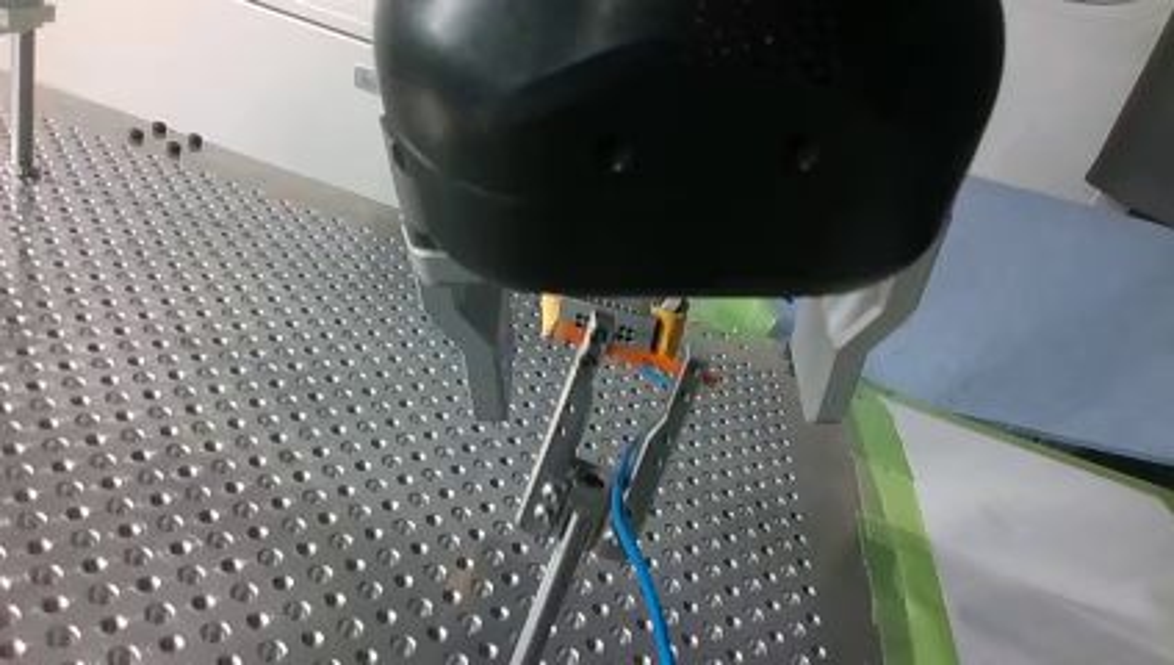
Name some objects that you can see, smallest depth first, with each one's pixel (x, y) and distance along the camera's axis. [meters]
1. metal clamp holder: [566, 500]; 0.218 m
2. metal post: [555, 586]; 0.233 m
3. green tape: [912, 619]; 0.417 m
4. metal post: [23, 54]; 0.489 m
5. white paper sheet: [1042, 561]; 0.523 m
6. green tape: [732, 317]; 0.707 m
7. blue sheet: [1042, 314]; 0.830 m

